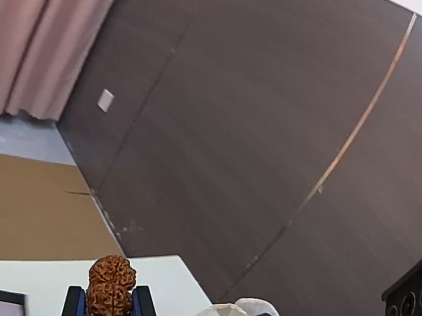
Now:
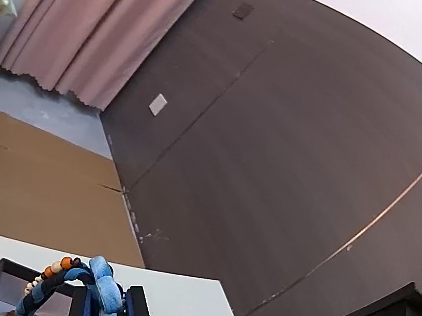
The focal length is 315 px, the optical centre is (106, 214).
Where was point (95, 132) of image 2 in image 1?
[55, 143]
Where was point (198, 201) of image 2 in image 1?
[162, 184]
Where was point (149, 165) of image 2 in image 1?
[110, 161]
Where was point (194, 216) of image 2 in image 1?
[161, 199]
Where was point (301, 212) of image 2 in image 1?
[263, 166]
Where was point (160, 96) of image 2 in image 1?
[106, 91]
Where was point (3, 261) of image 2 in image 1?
out of view
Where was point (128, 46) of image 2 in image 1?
[65, 51]
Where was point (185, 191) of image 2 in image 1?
[147, 177]
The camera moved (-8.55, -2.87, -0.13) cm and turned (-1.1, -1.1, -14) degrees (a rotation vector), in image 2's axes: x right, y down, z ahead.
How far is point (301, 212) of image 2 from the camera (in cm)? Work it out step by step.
In image 1: (263, 166)
Lens distortion: too large to triangulate
Depth ≈ 75.1 cm
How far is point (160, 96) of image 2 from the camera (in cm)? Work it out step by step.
In image 1: (106, 91)
Lens distortion: too large to triangulate
Depth ≈ 142.5 cm
